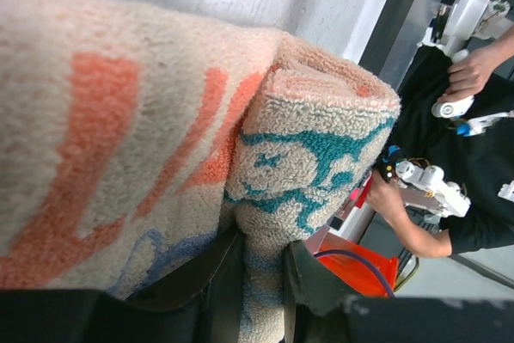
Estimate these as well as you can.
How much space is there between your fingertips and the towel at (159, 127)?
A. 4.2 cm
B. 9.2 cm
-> B
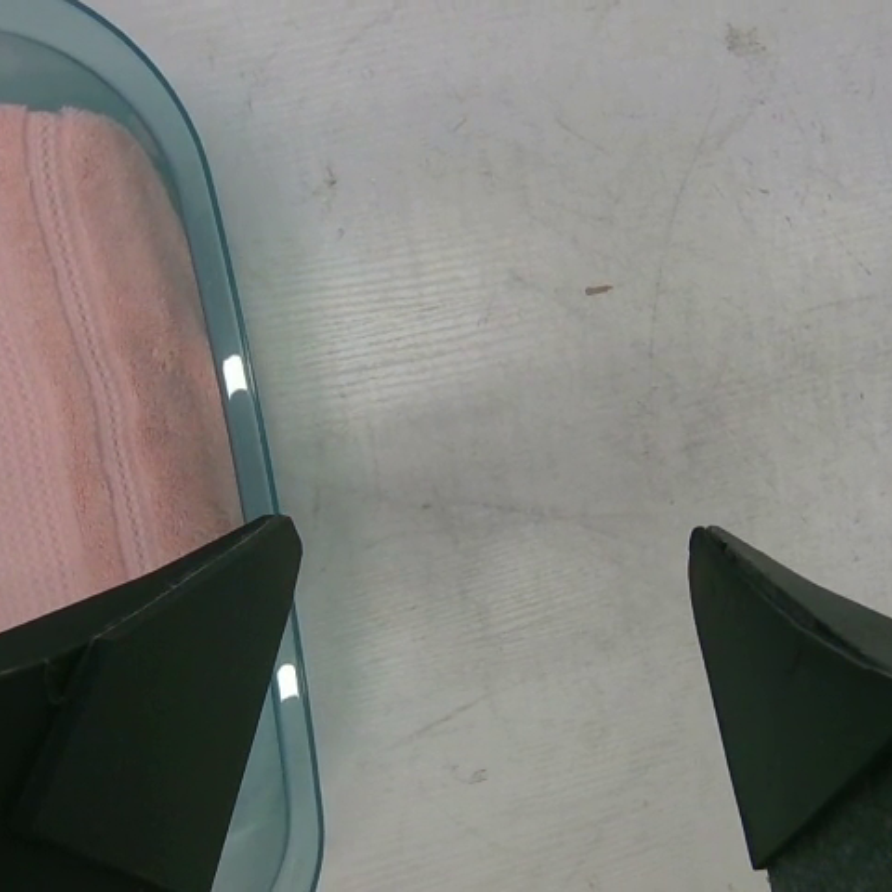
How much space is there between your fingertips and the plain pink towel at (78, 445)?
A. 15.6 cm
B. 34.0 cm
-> A
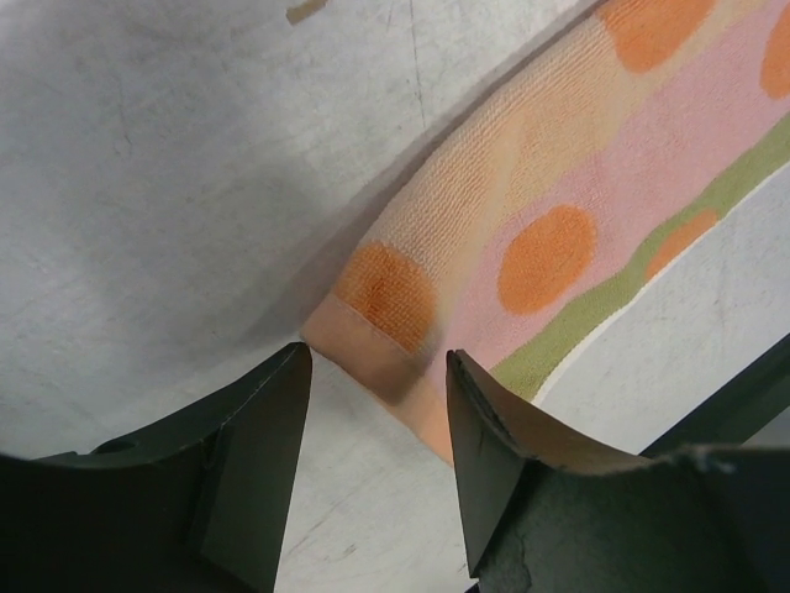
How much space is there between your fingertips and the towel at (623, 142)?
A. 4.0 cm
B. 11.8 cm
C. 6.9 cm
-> B
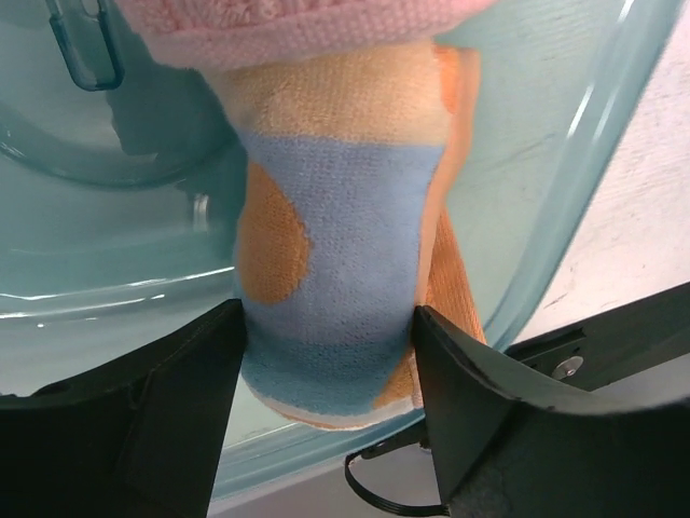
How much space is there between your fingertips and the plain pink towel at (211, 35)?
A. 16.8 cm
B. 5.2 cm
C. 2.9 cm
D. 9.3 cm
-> D
